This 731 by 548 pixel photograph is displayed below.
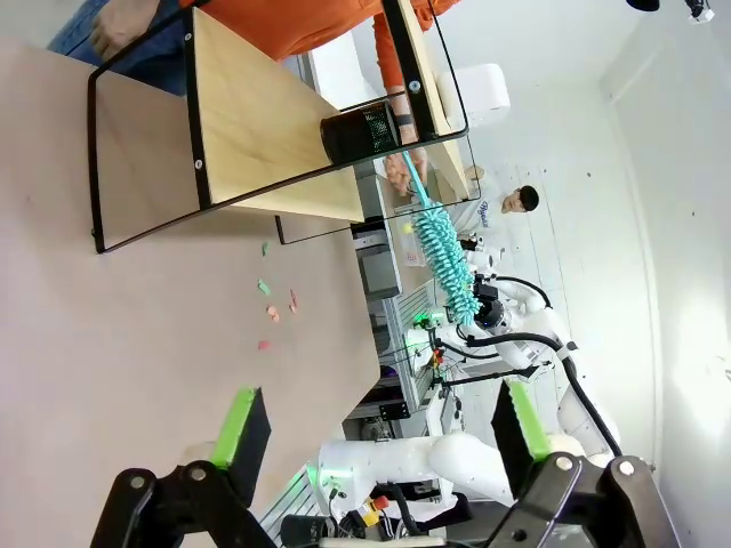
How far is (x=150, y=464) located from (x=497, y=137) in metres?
3.695

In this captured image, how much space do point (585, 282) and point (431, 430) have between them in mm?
2146

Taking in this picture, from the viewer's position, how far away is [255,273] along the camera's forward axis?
2.111ft

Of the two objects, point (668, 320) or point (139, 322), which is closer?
point (139, 322)

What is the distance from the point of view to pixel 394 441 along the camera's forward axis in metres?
0.969

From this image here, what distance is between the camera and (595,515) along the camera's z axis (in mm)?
82

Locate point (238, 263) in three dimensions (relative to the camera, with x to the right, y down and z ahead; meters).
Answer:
(-0.193, -0.025, 0.602)

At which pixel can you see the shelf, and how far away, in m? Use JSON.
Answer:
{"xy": [264, 127], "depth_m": 0.409}

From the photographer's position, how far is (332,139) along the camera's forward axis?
576 millimetres

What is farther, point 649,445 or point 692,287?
point 649,445

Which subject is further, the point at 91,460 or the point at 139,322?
the point at 139,322

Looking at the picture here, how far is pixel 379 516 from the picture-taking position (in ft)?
3.696

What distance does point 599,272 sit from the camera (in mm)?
3308

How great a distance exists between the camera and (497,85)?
0.371 meters

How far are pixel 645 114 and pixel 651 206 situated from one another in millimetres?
770

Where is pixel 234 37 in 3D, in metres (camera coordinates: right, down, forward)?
(-0.140, -0.257, 0.371)

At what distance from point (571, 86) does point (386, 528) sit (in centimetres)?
364.4

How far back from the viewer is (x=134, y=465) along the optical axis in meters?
0.346
